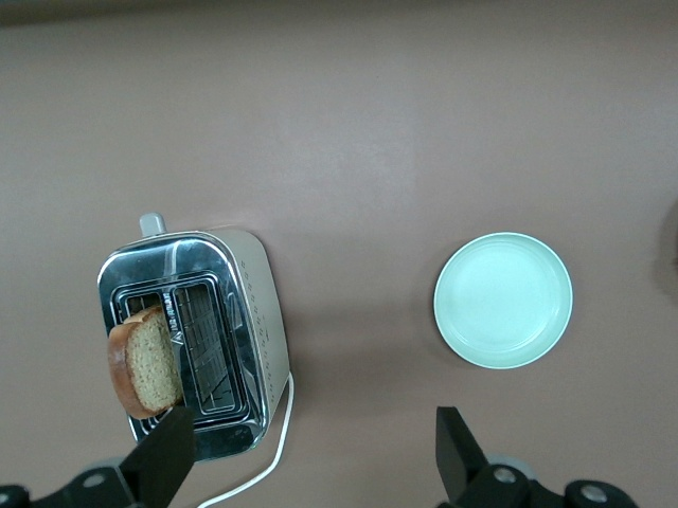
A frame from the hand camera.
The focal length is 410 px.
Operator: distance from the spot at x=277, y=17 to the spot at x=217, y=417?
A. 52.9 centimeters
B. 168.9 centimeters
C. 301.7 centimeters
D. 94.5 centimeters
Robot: A.
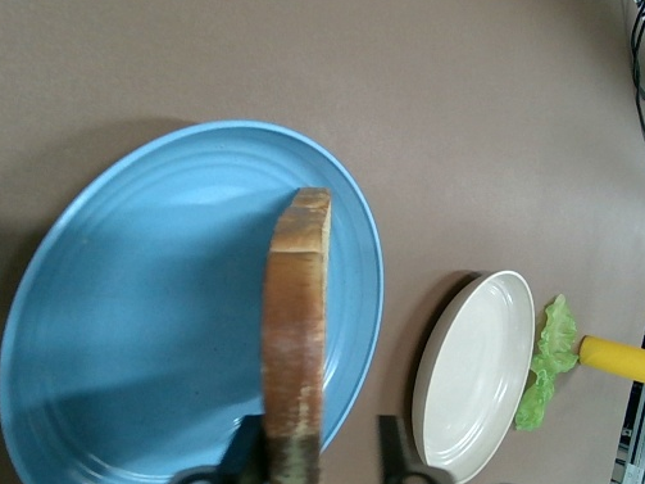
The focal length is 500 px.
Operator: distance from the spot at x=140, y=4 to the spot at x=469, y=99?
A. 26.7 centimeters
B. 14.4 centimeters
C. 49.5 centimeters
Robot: A.
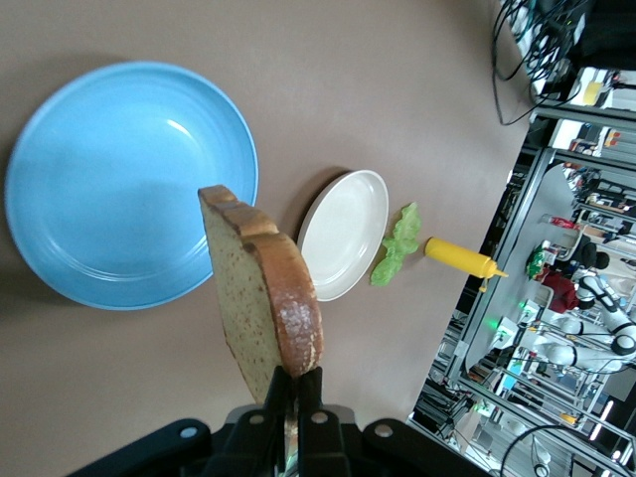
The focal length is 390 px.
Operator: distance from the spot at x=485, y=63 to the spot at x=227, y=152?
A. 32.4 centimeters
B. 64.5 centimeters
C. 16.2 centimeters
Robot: B.
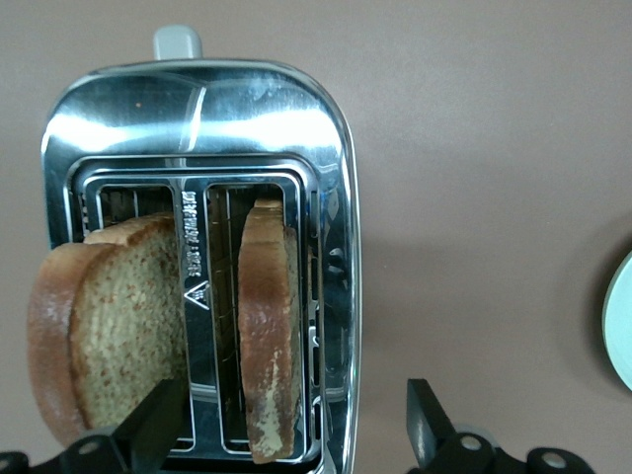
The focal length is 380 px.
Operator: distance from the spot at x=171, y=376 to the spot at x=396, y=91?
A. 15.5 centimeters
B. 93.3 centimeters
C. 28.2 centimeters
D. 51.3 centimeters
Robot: C.
